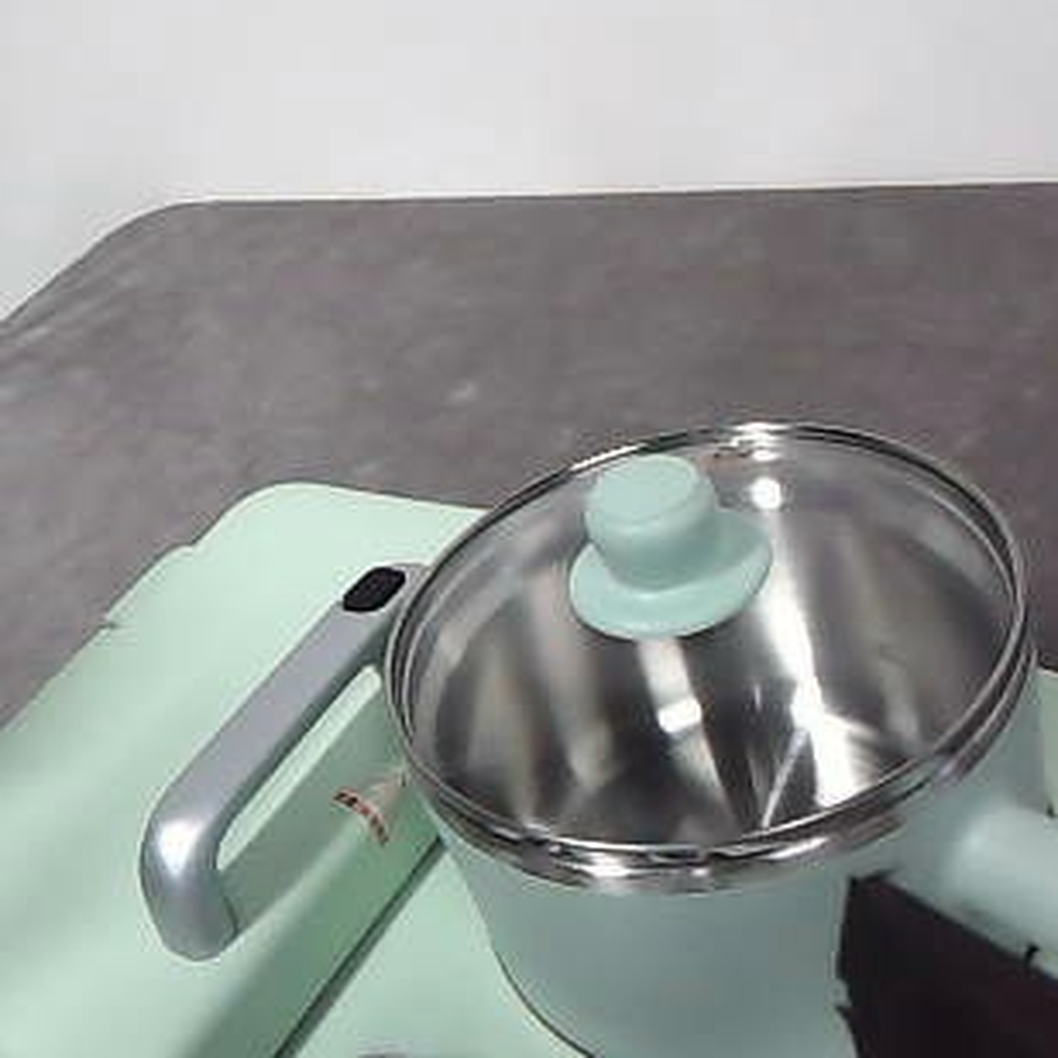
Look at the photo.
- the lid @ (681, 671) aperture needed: 10.6 cm
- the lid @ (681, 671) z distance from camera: 40.3 cm
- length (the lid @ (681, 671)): 15.4 cm
